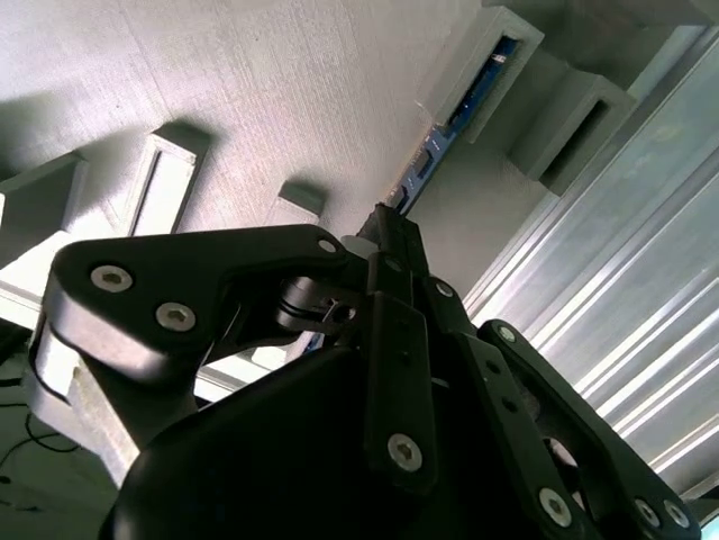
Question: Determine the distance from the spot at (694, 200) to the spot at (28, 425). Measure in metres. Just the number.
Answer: 1.657

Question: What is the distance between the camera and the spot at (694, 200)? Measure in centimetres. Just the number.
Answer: 17.7

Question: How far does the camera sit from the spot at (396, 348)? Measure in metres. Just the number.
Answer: 0.087

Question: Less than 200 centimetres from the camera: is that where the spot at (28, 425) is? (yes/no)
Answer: Yes.

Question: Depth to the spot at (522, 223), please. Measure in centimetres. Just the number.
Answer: 17.7

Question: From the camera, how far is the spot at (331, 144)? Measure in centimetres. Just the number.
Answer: 16.1

